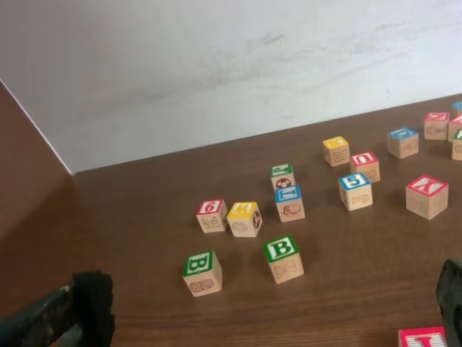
To reach the wooden cube at pixel (425, 189), the block at pixel (285, 263) would have to move horizontally in the image, toward the right.
Vertical direction of the wooden cube at pixel (425, 189) from the block at pixel (285, 263) in the frame: up
